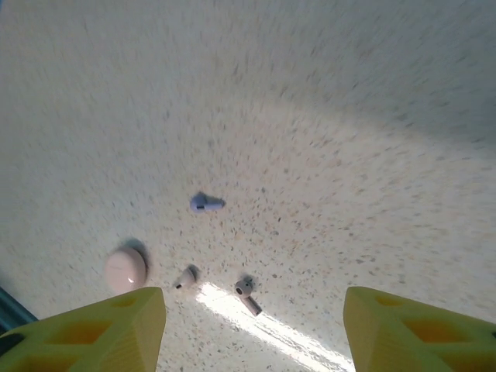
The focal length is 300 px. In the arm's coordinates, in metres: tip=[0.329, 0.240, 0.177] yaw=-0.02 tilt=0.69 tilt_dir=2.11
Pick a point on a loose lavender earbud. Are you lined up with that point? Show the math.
Loose lavender earbud: pixel (206, 203)
Where the gripper would land, going straight down: (335, 253)
Offset right in the picture ≈ -0.115 m
Offset up in the picture ≈ 0.044 m
Picture right, in the arm's axes = (cos(yaw), sin(yaw)) = (cos(-0.02), sin(-0.02)) = (1.000, -0.020)
Picture up, in the arm's axes = (-sin(yaw), cos(yaw)) = (0.020, 1.000)
Move = offset right × picture right + offset up × picture up = -0.115 × (1.000, -0.020) + 0.044 × (0.020, 1.000) = (-0.114, 0.046) m
Target = tip + move = (0.329, 0.240) + (-0.114, 0.046) = (0.215, 0.286) m
Distance to move = √((-0.114)² + 0.046²) = 0.123 m
Lined up (within 0.02 m)? 0.123 ≥ 0.02, so no
